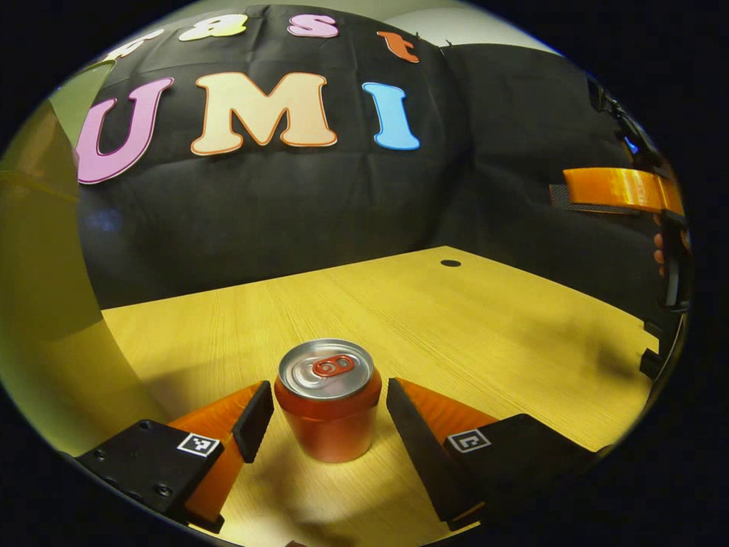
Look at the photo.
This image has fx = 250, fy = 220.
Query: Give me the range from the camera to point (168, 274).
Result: 40.6 centimeters
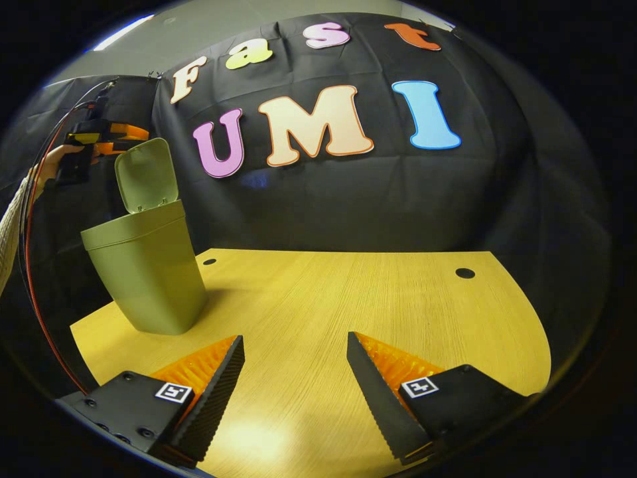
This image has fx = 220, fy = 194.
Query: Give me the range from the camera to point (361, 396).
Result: 19.9 centimeters
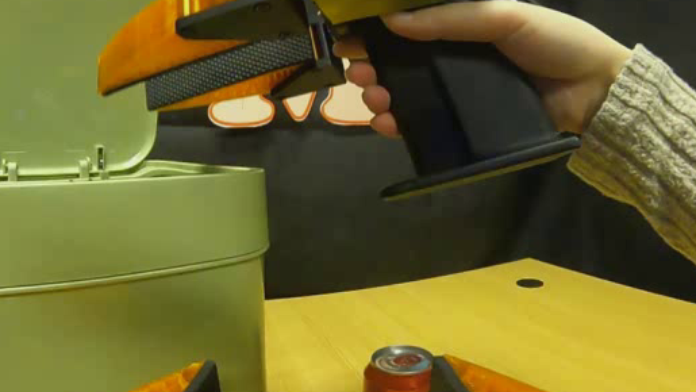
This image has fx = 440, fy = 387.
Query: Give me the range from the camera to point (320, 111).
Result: 74.1 centimeters
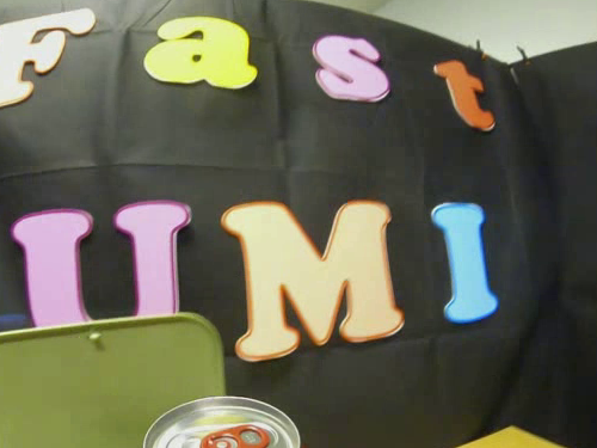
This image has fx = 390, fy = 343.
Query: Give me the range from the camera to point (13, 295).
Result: 47.1 centimeters
